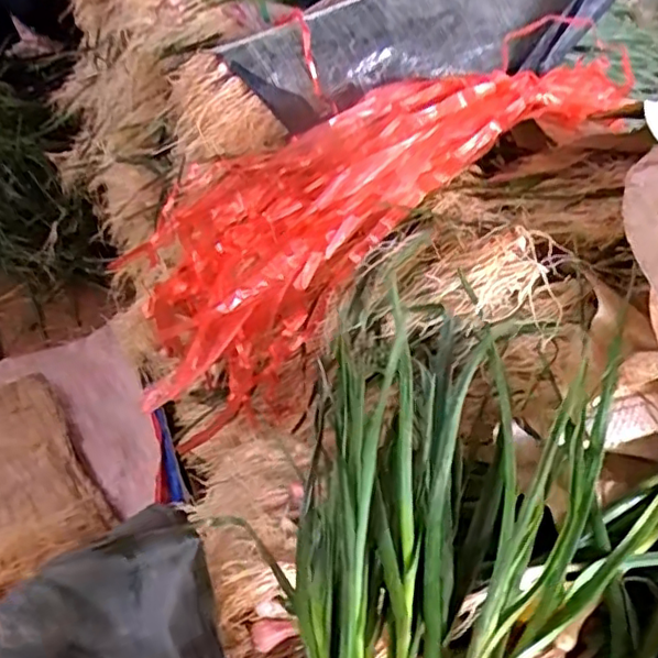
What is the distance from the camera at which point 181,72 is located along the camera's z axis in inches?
37.50

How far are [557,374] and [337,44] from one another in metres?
0.425

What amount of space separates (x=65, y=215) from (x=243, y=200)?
2.162ft

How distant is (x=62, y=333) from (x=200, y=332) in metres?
0.587

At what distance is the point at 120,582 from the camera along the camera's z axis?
386 millimetres

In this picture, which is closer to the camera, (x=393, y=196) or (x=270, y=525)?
(x=270, y=525)

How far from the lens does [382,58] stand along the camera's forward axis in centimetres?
69.2

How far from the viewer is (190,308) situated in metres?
0.727

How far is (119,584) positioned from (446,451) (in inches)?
8.12

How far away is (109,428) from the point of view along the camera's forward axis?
3.160 ft

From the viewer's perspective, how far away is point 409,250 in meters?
0.535

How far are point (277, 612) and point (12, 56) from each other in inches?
82.47

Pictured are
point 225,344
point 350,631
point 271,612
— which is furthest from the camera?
point 225,344

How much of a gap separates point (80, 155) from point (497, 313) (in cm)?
99.5

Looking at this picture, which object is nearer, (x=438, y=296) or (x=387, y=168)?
(x=438, y=296)

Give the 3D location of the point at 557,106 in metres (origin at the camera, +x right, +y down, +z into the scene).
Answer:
(0.224, -0.218, 0.643)

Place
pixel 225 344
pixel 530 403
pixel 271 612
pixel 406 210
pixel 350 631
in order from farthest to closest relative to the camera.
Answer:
pixel 225 344 → pixel 406 210 → pixel 530 403 → pixel 271 612 → pixel 350 631

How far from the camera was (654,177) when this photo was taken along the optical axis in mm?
519

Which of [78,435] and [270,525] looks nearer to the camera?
[270,525]

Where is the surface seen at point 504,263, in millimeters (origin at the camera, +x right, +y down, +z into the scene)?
(130, -48, 486)

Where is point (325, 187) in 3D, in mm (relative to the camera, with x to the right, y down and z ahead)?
(-4, -129, 599)

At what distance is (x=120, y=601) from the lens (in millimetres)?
386

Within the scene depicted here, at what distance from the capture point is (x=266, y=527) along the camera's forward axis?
0.445 meters
